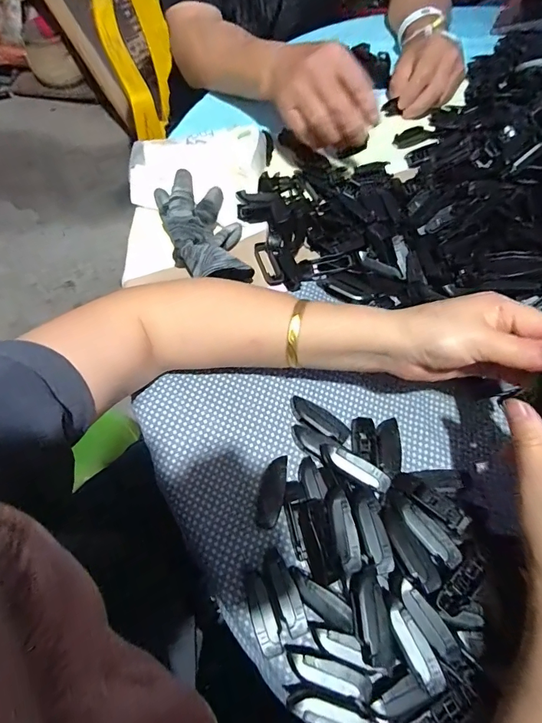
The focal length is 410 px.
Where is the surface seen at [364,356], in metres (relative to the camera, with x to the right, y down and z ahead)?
(0.068, -0.003, 0.301)

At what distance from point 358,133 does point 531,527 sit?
1.313 feet

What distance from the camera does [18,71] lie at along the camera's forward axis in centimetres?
204.6

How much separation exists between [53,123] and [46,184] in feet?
1.58

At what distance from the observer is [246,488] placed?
32.5cm

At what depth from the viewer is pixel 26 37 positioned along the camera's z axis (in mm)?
1924

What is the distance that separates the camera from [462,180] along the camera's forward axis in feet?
1.42

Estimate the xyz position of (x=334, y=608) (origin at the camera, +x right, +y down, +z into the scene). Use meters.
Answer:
(0.042, 0.167, 0.276)

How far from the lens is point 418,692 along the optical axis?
258 mm

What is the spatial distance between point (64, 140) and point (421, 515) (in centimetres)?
217.5

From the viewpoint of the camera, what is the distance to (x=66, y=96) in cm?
206.8

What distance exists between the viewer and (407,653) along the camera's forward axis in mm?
254

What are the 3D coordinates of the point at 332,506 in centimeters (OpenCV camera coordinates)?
(4.3, 10.4, 29.4)

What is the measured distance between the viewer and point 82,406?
0.874ft

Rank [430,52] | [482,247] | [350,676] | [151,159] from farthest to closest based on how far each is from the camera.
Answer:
1. [430,52]
2. [151,159]
3. [482,247]
4. [350,676]

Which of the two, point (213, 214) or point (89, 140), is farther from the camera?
point (89, 140)

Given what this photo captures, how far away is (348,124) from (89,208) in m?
1.48

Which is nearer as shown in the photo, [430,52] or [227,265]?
[227,265]

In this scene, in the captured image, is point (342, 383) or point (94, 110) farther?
point (94, 110)

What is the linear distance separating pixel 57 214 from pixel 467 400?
172.2cm

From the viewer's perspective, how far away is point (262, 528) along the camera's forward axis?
12.26 inches

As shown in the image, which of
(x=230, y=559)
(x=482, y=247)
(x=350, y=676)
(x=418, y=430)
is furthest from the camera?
(x=482, y=247)

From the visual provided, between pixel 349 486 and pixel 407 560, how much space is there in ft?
0.21
